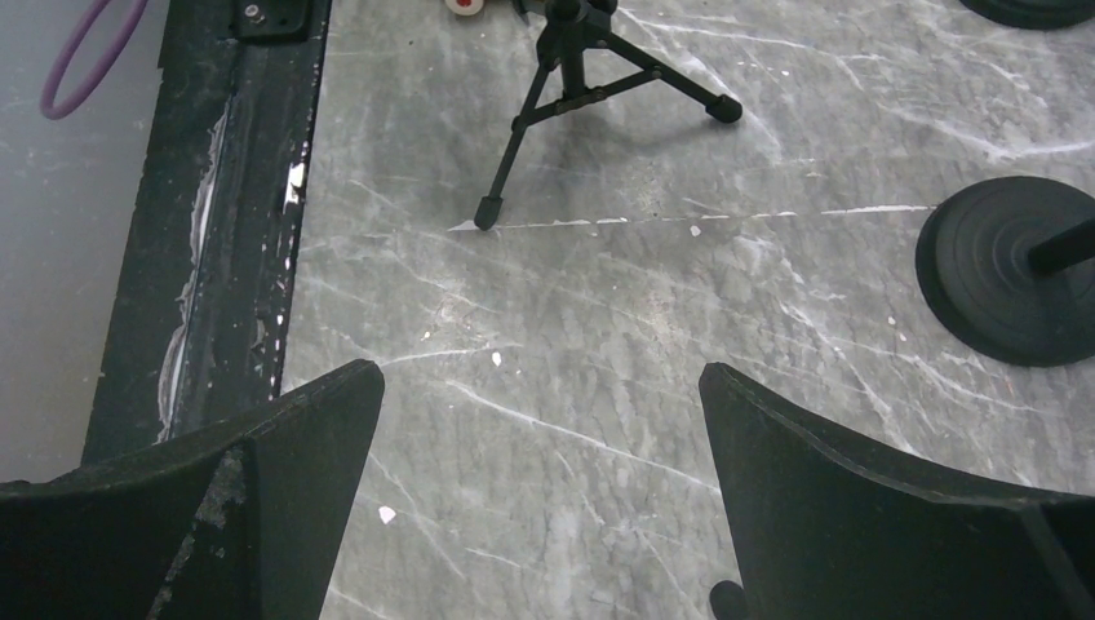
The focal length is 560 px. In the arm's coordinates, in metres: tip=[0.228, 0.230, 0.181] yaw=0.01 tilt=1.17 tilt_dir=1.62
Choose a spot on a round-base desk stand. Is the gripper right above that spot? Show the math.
Round-base desk stand: at (1005, 246)
Where the gripper would land: (577, 432)
Gap right in the picture ~ 0.238 m
Gap up in the picture ~ 0.097 m
Picture right, in the arm's axes = (cos(yaw), sin(yaw)) = (cos(0.01), sin(0.01)) = (1.000, 0.010)
Picture up, in the arm's axes = (-sin(yaw), cos(yaw)) = (-0.010, 1.000)
Move = gap right * picture right + gap up * picture up = 0.238 * (1.000, 0.010) + 0.097 * (-0.010, 1.000) = (0.237, 0.099) m
New position = tip + move = (0.228, 0.230) + (0.237, 0.099) = (0.465, 0.329) m
Length of the move = sqrt(0.237**2 + 0.099**2) = 0.257 m
Lined up (within 0.02 m)? 0.257 >= 0.02, so no
